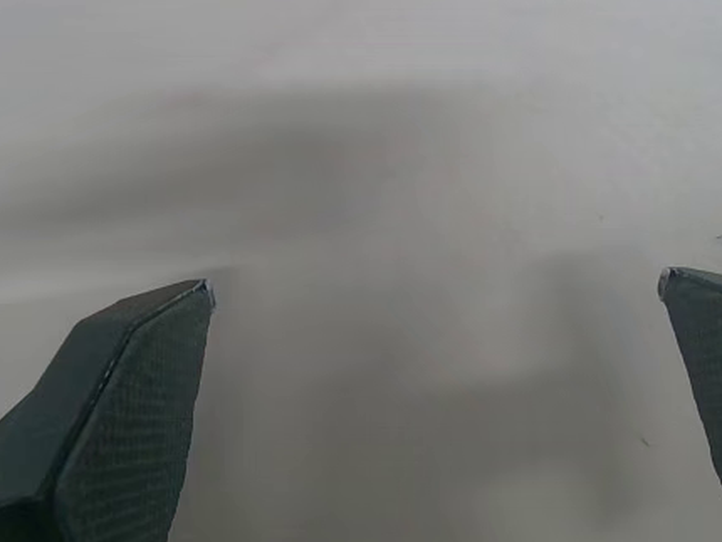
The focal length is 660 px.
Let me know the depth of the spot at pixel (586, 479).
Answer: ~11.1 cm
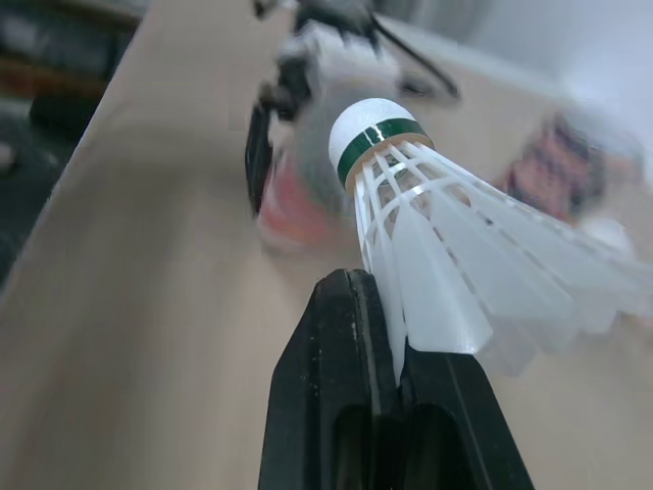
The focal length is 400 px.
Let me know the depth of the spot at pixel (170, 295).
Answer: ~25.5 cm
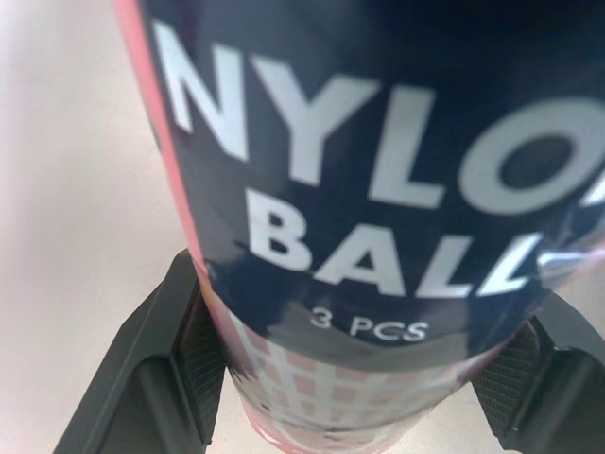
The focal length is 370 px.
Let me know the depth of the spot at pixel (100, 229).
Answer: ~13.1 cm
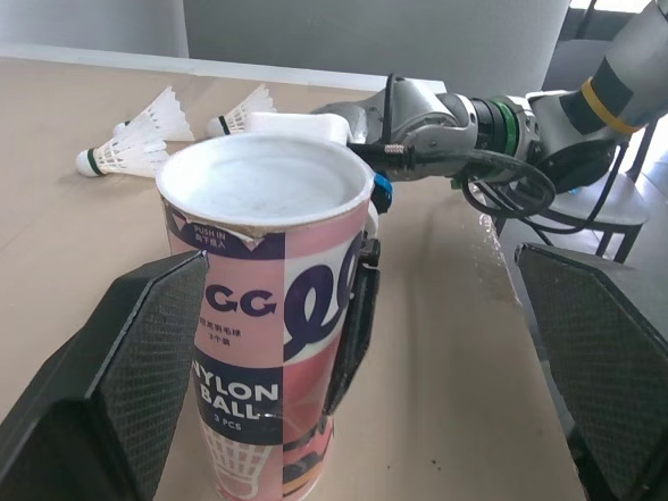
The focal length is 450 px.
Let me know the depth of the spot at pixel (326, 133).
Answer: ~22.5 cm
